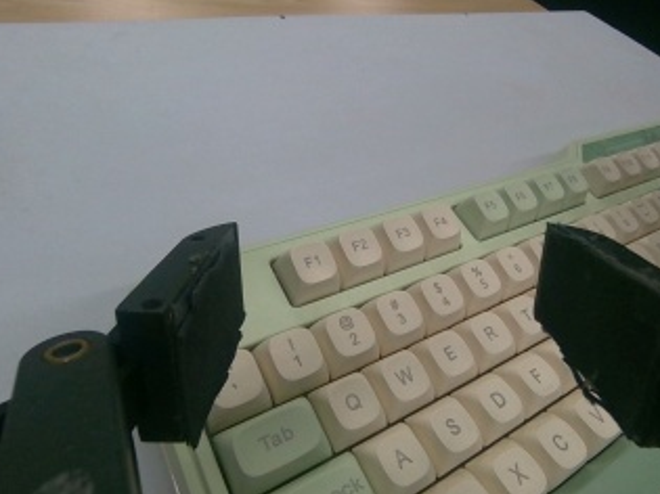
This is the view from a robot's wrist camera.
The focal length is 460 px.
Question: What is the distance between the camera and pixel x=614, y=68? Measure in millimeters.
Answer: 426

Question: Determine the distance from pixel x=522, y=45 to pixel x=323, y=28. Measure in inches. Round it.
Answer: 8

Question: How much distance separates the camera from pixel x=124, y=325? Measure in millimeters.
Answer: 68

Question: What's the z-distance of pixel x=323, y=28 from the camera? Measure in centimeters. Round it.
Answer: 36

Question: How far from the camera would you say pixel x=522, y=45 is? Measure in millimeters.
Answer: 417

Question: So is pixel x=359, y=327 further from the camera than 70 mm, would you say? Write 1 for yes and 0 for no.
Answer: 1

